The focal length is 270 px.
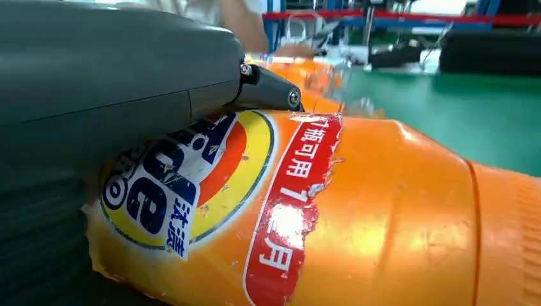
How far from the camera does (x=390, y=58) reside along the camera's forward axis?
28.17 inches

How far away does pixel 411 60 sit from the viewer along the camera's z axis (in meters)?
0.710

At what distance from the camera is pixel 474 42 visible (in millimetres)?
621
